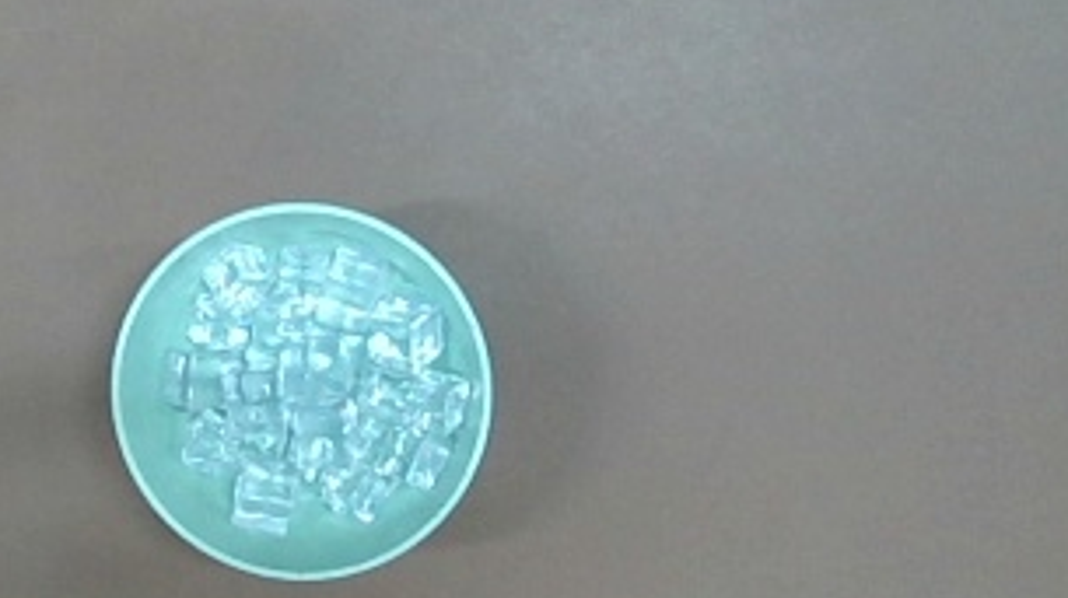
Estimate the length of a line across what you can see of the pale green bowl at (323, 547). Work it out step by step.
Actual size ~ 13.6 cm
Edges: (113, 391), (491, 391)
Size in the image = 491 - 113 = 378 px
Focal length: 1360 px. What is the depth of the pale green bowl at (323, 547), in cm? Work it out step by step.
Distance = focal length * actual size / size in the image = 1360 * 13.6 / 378 = 48.9 cm
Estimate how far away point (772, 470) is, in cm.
52.6
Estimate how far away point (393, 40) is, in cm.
51.1
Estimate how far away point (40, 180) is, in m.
0.524
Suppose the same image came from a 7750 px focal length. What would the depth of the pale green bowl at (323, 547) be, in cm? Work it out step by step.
Distance = focal length * actual size / size in the image = 7750 * 13.6 / 378 = 278.8 cm
